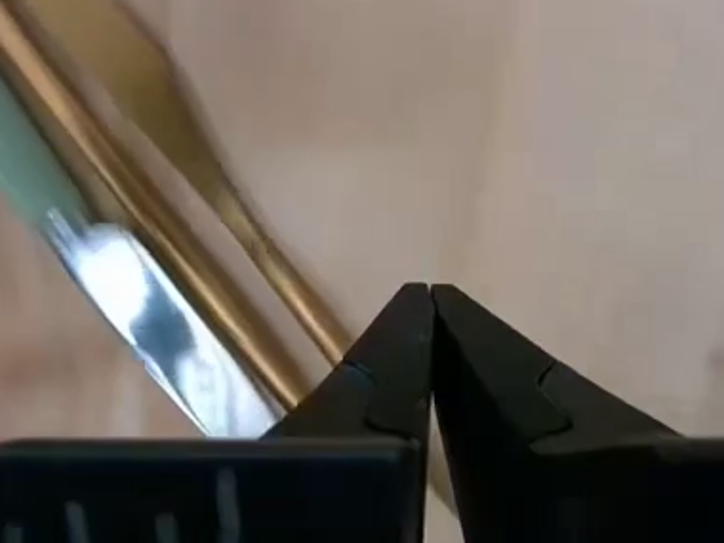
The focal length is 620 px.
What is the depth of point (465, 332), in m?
0.083
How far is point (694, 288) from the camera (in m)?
0.186
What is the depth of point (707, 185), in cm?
17.3
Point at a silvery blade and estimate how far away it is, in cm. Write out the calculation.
Pixel: (136, 305)
Opposite edges: (129, 344), (183, 299)
Size in the image = √((183 - 129)² + (344 - 299)²) = 70 px
True size ≈ 1.9 cm
Depth = focal length × true size / size in the image = 620 × 1.9 / 70 = 16.8 cm
